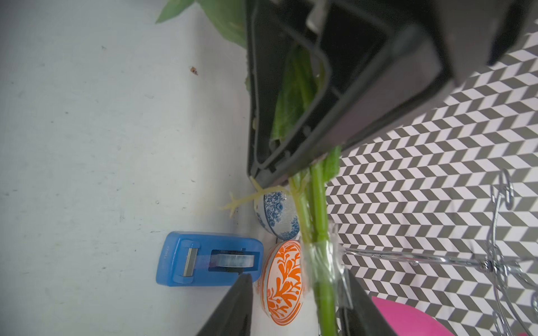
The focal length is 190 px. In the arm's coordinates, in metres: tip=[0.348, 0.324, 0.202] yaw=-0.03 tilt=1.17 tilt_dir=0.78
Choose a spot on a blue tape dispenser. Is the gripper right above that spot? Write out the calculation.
Blue tape dispenser: at (204, 259)
Spot straight below the gripper: (129, 254)
Offset right in the picture ≈ 0.061 m
Offset up in the picture ≈ -0.008 m
Picture right, in the arm's axes = (cos(yaw), sin(yaw)) = (cos(-0.03), sin(-0.03)) = (1.000, -0.030)
Picture up, in the arm's axes = (-sin(yaw), cos(yaw)) = (0.030, 1.000)
Move = offset right * picture right + offset up * picture up = 0.061 * (1.000, -0.030) + (-0.008) * (0.030, 1.000) = (0.061, -0.010) m
Target = tip + move = (0.348, 0.324) + (0.061, -0.010) = (0.409, 0.314) m
Length of the move = sqrt(0.061^2 + (-0.010)^2) = 0.062 m
Lined up (within 0.02 m)? 0.062 >= 0.02, so no
